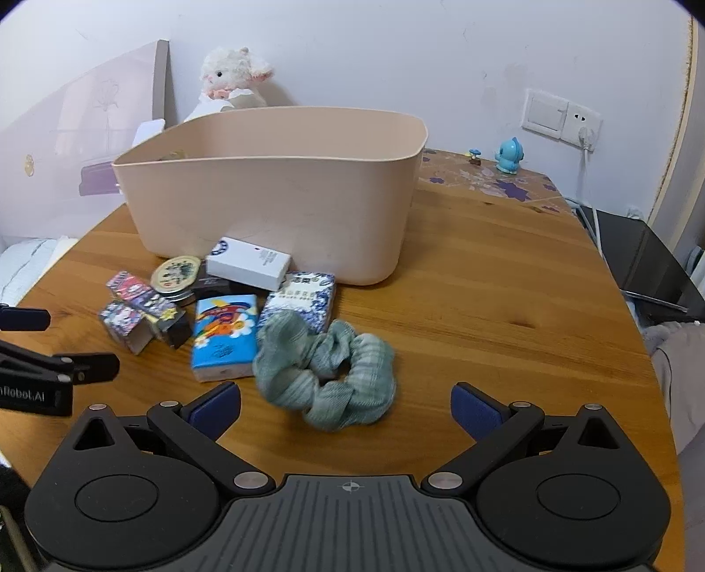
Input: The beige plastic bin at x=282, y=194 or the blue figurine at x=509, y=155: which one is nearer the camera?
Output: The beige plastic bin
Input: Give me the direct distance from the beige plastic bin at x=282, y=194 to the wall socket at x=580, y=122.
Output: 636 mm
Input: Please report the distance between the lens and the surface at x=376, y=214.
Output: 224 mm
